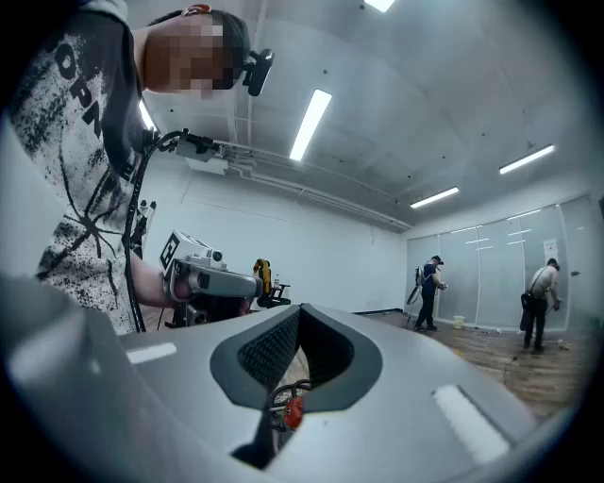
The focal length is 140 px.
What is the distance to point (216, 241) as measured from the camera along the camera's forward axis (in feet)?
9.171

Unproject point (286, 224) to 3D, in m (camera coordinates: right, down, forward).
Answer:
(-0.414, -0.260, 3.348)

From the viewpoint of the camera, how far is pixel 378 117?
2.011 meters

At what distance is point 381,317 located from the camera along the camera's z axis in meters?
3.309

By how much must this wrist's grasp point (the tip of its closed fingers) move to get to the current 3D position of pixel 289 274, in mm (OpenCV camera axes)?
(-324, 832, 3044)

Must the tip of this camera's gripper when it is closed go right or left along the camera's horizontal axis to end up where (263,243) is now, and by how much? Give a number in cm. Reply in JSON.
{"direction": "left", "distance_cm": 88.7}

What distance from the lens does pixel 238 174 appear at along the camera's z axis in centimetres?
320.2

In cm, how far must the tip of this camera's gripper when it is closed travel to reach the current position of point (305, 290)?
331.7

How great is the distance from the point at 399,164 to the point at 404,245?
8.952 feet

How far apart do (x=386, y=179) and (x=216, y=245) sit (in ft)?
15.517

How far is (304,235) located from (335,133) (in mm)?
2383

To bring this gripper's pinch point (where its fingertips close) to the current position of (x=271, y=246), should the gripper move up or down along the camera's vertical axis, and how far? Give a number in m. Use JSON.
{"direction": "down", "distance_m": 0.189}

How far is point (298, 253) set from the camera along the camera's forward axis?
331.1 centimetres

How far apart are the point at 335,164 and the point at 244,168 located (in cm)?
226.7

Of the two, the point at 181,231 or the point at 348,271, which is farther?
the point at 348,271

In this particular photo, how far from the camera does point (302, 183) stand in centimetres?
346.8

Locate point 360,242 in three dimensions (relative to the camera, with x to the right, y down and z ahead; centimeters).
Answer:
(159.8, 20.0, 390.4)

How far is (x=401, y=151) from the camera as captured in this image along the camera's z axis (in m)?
2.605

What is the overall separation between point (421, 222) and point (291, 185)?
423.4cm

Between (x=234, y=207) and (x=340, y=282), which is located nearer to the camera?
(x=234, y=207)

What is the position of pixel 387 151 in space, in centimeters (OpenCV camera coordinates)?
(191.9, -194.6, 272.7)

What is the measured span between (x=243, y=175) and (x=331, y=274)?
3077 millimetres

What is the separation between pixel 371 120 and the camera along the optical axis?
2.115m

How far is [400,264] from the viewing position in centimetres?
423.5
